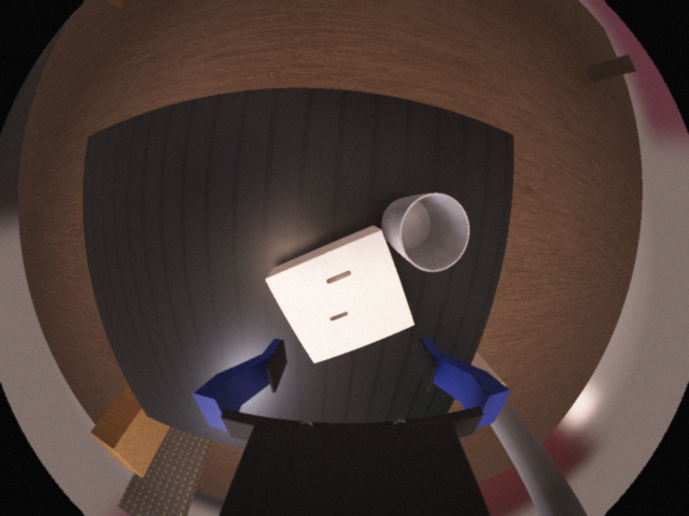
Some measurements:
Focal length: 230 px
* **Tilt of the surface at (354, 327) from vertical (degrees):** 90°
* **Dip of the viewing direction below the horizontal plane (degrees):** 76°
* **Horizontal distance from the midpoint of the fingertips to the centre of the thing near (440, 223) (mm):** 104 millimetres
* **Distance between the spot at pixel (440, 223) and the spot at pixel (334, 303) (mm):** 149 millimetres
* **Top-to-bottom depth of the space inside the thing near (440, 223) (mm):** 79 millimetres
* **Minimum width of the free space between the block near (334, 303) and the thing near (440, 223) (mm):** 5 millimetres
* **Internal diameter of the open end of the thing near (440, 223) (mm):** 67 millimetres
